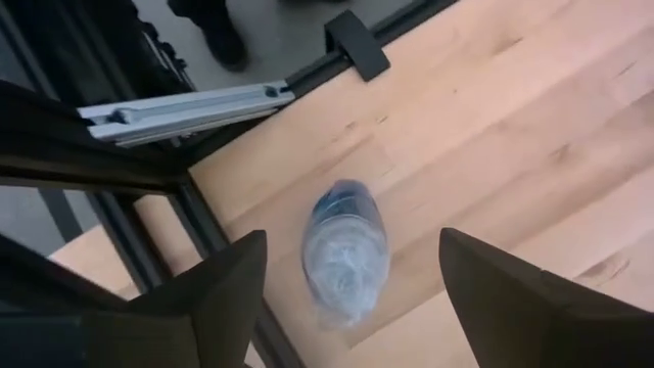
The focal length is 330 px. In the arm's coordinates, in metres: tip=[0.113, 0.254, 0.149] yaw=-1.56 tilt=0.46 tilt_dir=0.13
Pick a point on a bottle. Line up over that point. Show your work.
Bottle: pixel (345, 259)
Where the gripper would land: (356, 243)
Gap right in the picture ~ -0.003 m
Gap up in the picture ~ -0.004 m
Picture right, in the arm's axes = (cos(yaw), sin(yaw)) = (cos(-1.56), sin(-1.56)) = (0.011, -1.000)
Picture up, in the arm's axes = (-sin(yaw), cos(yaw)) = (1.000, 0.011)
Move = gap right * picture right + gap up * picture up = -0.003 * (0.011, -1.000) + (-0.004) * (1.000, 0.011) = (-0.004, 0.003) m
Target = tip + move = (0.113, 0.254) + (-0.004, 0.003) = (0.109, 0.257) m
Length of the move = sqrt((-0.004)**2 + 0.003**2) = 0.005 m
Lined up before moving (within 0.02 m)? 0.005 < 0.02, so yes
